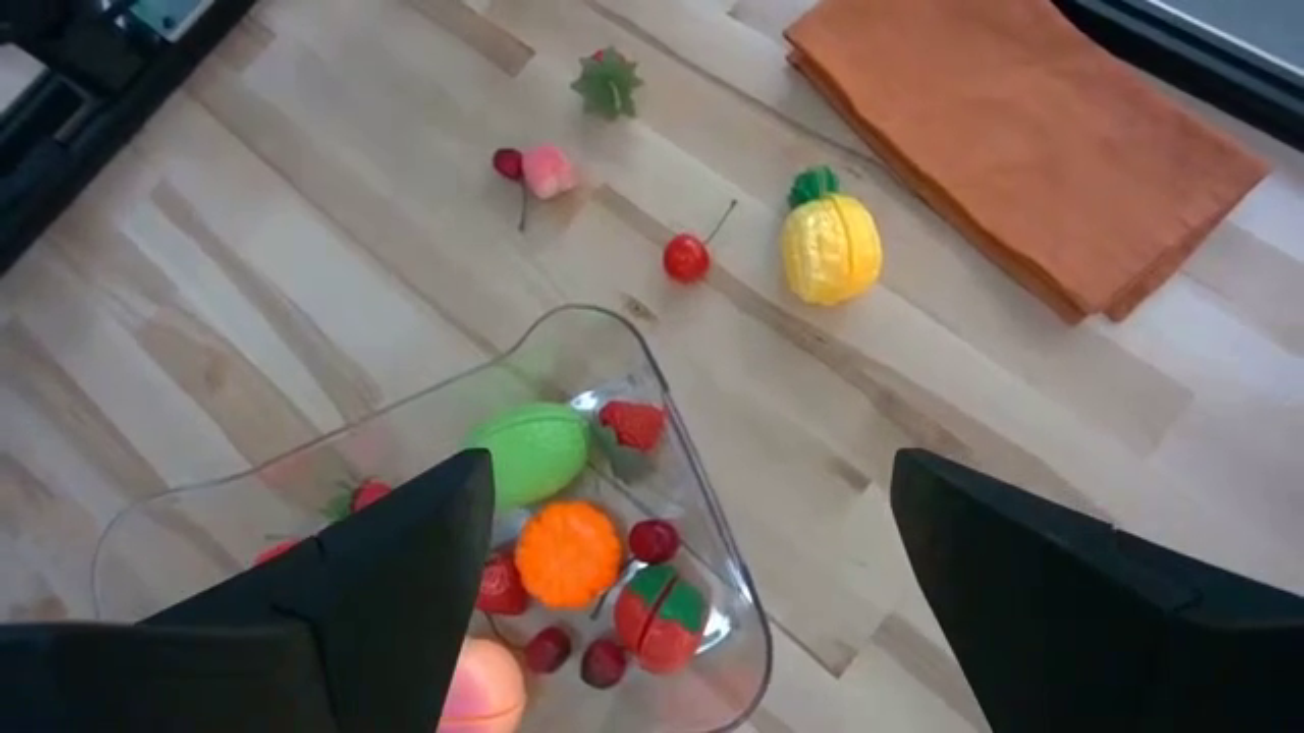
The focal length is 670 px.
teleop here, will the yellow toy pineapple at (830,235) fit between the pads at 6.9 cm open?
yes
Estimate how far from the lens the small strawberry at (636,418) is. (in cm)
Depth: 34.1 cm.
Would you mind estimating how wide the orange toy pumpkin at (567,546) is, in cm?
Probably around 5.0 cm.
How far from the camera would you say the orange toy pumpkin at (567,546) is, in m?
Somewhere near 0.313 m.
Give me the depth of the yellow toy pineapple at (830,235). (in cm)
Depth: 32.4 cm.
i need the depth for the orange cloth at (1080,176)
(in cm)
It's roughly 34.4 cm from the lens.
